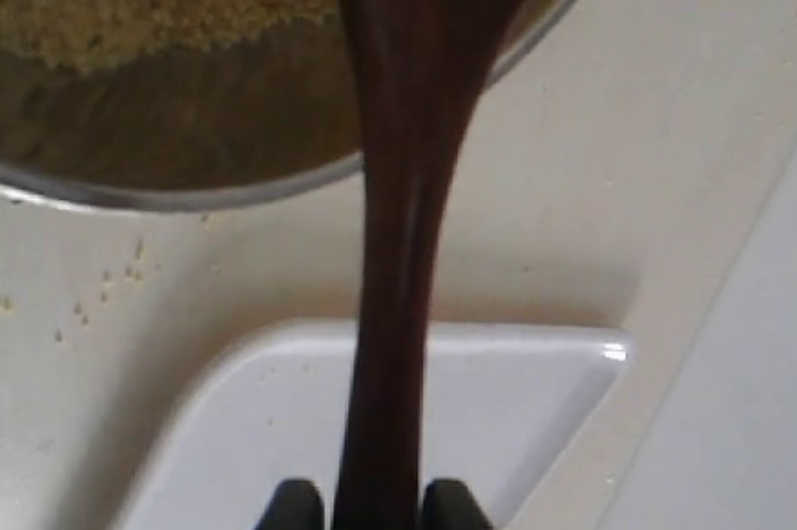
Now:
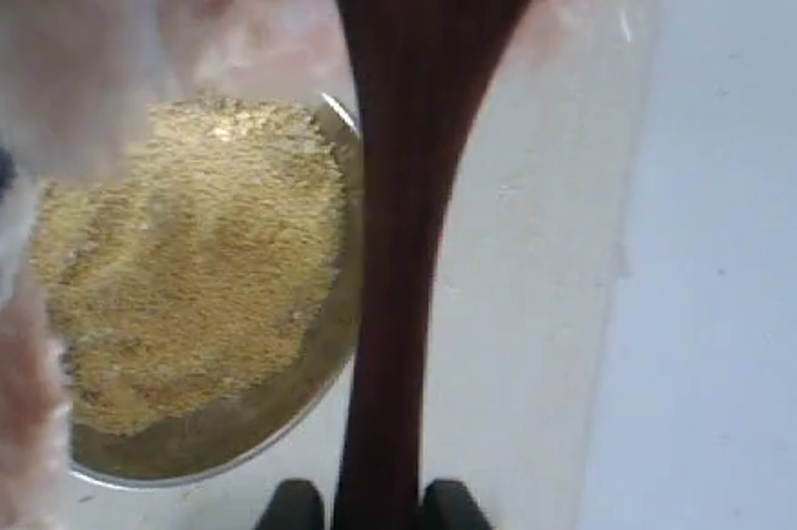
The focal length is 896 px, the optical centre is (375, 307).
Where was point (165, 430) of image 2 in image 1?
[169, 74]
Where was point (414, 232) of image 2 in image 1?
moved
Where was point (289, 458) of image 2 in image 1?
hidden
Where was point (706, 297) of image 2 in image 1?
out of view
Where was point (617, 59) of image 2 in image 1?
out of view
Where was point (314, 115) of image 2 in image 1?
out of view
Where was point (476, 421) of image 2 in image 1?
[665, 139]
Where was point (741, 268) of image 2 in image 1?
out of view
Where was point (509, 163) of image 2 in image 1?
out of view
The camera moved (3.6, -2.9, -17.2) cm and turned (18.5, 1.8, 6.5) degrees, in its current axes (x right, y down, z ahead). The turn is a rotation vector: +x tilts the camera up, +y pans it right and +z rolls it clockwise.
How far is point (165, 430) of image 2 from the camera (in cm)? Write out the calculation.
Match in image 1: (169, 74)
Lens distortion: small
Corrected for the turn = (169, 74) rotated by (-18.5, -1.8, -6.5) degrees = (136, 393)
Parallax in y = 393 - 430 = -37 px
Pixels from centre = 393 - 307 = 86 px
Depth = (focal length × move down - pixels from centre × move ahead) / parallax = (896 × (-2.9) - 86 × (-17.2)) / (-37) = (-2598.4 - (-1479.2)) / (-37) = -1119.2 / (-37) = 30.2 cm
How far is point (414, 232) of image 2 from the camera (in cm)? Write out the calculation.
Match in image 1: it moved, so can't triangulate
Estimated depth ≈ 10.5 cm
